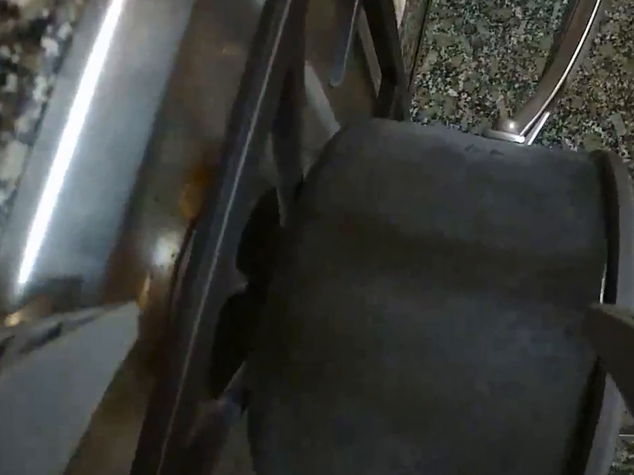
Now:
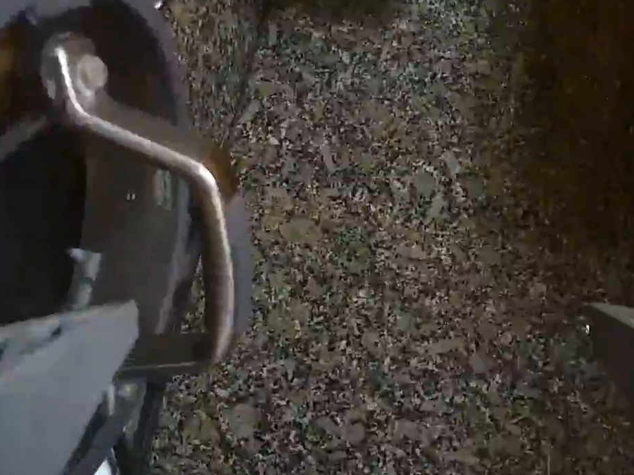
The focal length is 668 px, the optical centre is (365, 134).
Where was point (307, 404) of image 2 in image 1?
hidden
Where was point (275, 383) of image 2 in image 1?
hidden
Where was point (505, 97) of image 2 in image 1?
out of view
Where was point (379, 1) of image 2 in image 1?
out of view
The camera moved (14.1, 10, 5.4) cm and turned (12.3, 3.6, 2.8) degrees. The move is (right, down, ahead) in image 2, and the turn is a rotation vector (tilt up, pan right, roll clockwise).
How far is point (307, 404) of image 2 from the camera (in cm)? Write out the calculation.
Match in image 1: hidden, so can't triangulate
Estimated depth: about 54.2 cm
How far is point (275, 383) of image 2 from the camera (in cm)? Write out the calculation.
Match in image 1: hidden, so can't triangulate
Estimated depth: about 55.3 cm
